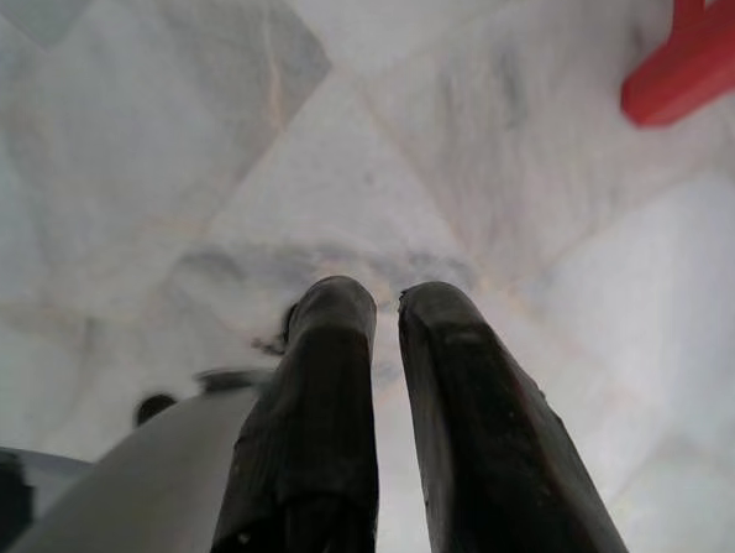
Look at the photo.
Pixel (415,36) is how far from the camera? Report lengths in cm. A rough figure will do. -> Pixel (415,36) sits about 64 centimeters away.
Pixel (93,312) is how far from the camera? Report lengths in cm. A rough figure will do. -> Pixel (93,312) sits about 67 centimeters away.
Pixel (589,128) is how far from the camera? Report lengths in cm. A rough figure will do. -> Pixel (589,128) sits about 63 centimeters away.
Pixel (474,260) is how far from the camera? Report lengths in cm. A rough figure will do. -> Pixel (474,260) sits about 64 centimeters away.
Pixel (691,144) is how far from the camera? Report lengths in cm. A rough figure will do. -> Pixel (691,144) sits about 62 centimeters away.
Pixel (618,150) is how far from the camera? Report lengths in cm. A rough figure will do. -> Pixel (618,150) sits about 63 centimeters away.
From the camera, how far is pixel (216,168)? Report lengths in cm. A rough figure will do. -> Close to 66 centimeters.
